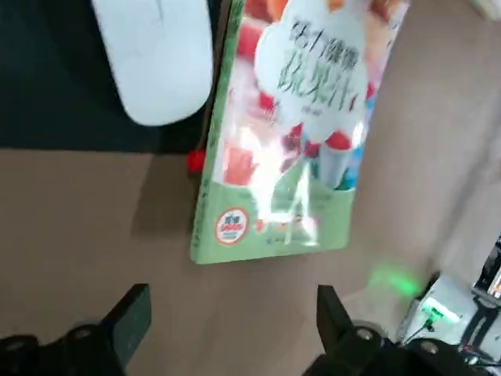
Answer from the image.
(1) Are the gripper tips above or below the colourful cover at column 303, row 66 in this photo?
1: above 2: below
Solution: 2
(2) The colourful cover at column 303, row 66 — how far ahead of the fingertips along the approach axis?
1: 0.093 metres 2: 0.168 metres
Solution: 1
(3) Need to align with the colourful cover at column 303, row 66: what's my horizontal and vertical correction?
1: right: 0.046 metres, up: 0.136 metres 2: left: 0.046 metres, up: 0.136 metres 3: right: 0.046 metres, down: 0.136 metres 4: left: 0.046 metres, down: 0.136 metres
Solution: 1
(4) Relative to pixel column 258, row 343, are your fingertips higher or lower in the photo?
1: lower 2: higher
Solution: 2
